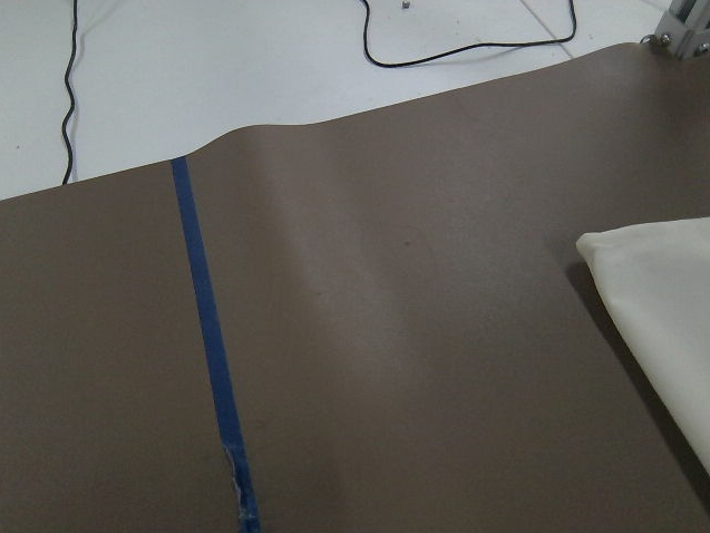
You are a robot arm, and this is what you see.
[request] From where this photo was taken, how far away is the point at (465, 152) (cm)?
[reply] 34.7cm
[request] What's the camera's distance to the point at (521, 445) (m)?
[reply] 0.244m
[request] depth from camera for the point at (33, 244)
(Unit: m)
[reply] 0.315m
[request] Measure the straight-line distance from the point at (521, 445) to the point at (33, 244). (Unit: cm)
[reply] 29.9cm
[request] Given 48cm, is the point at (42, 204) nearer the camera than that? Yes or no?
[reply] Yes
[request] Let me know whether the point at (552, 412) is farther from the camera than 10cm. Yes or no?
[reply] Yes
